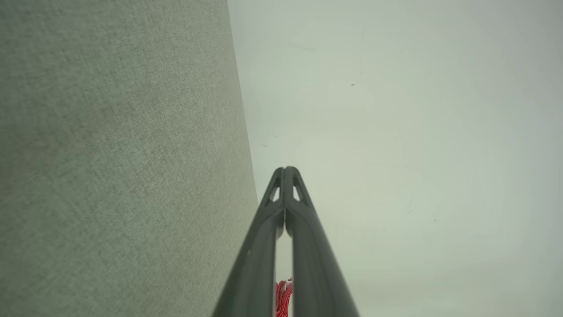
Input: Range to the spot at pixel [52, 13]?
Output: around 9.9 centimeters
